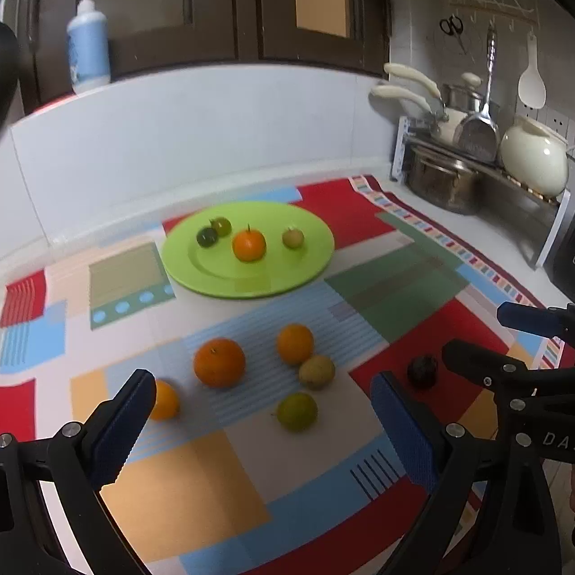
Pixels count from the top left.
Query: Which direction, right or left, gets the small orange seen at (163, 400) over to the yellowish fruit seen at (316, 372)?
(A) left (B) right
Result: B
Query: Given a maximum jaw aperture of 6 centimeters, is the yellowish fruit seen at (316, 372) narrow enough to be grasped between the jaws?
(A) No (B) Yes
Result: B
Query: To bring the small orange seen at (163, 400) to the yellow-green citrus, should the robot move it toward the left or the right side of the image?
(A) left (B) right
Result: B
